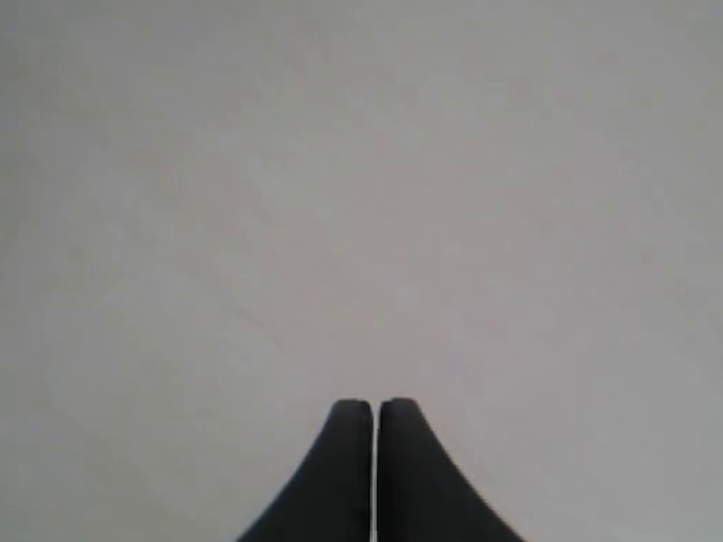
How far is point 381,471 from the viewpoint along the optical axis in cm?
10.3

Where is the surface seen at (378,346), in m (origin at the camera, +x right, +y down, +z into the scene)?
(0.006, 0.026, 0.233)

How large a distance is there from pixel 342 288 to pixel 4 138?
4.38 inches

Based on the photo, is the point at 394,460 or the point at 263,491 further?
the point at 263,491

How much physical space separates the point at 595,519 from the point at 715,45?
0.21 meters

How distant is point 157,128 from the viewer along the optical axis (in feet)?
0.71

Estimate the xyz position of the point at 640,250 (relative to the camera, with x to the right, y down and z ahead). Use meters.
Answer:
(0.110, -0.008, 0.270)

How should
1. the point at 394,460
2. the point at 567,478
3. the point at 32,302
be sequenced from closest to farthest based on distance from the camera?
the point at 394,460 → the point at 32,302 → the point at 567,478

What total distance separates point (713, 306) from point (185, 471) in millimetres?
212

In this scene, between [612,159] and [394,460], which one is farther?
[612,159]

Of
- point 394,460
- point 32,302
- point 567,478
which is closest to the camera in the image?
point 394,460

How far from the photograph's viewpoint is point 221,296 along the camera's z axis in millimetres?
219

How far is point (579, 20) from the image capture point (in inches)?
10.85

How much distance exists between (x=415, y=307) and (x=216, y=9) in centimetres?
12.0

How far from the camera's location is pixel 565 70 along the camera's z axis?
0.885 feet

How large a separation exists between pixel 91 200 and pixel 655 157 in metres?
0.21

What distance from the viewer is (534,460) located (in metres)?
0.24

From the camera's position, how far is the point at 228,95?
0.23 meters

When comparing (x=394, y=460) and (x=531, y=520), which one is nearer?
(x=394, y=460)

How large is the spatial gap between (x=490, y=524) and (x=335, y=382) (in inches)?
6.02

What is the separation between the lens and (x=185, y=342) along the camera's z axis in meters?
0.21

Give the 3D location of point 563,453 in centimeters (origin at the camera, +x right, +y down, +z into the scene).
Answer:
(7.2, 6.5, 24.7)

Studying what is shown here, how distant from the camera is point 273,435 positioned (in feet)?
0.72
